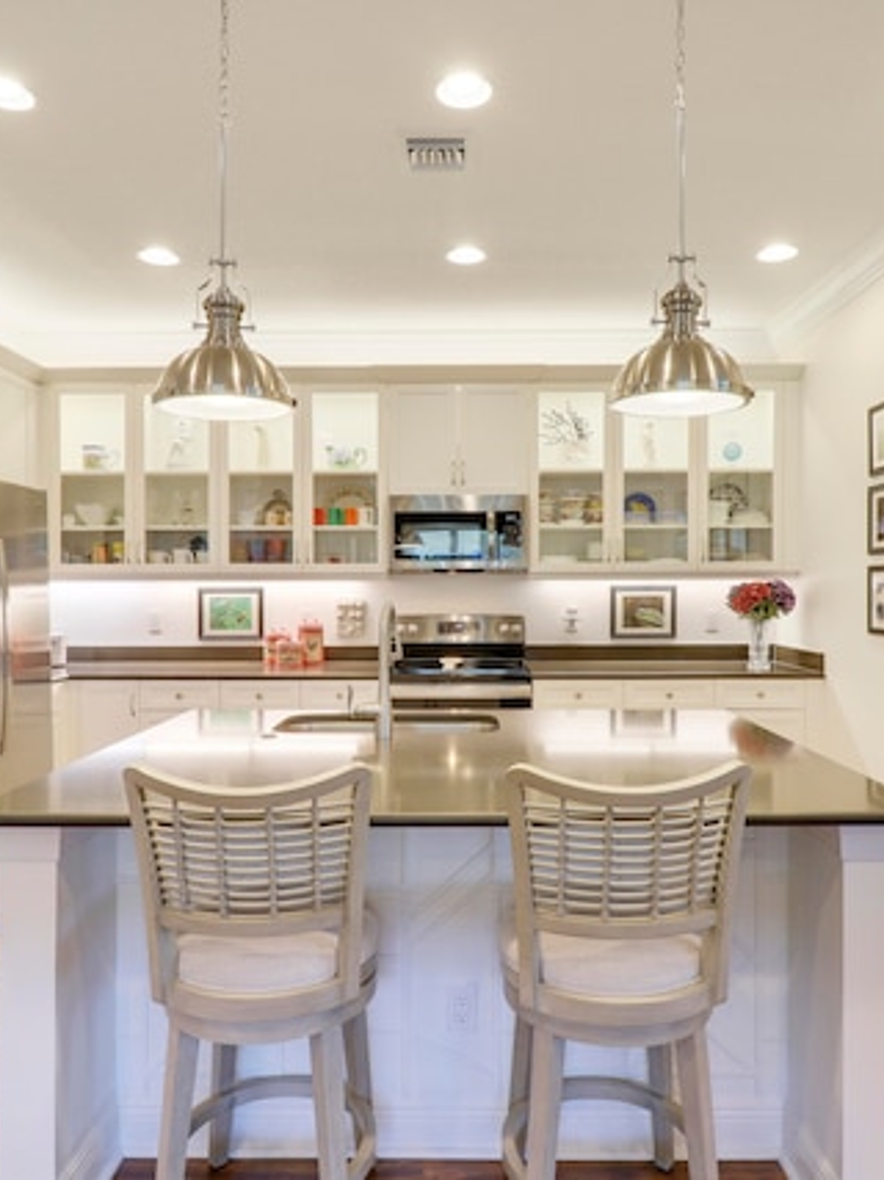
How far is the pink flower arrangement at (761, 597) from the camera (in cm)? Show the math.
Opposite edges: (725, 602), (796, 599)
True size ≈ 36.5 cm
Apparent size = sqrt((796 - 725)^2 + (602 - 599)^2) = 71 px
Focal length ≈ 900 px
Depth = focal length * true size / apparent size = 900 * 36.5 / 71 = 462.7 cm
